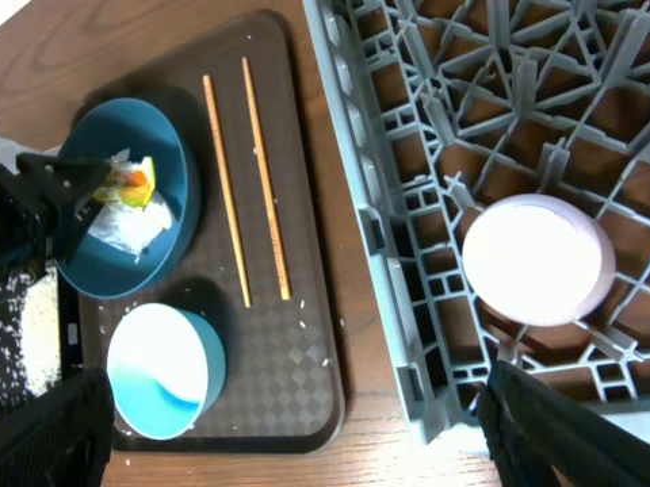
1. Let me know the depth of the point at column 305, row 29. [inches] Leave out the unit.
15.9
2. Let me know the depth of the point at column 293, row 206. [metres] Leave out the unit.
0.392
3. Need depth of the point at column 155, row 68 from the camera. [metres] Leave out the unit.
0.468
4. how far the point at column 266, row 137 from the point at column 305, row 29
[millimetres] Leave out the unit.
106
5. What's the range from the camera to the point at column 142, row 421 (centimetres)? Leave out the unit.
39.5
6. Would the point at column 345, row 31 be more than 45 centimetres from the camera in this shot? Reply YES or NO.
NO
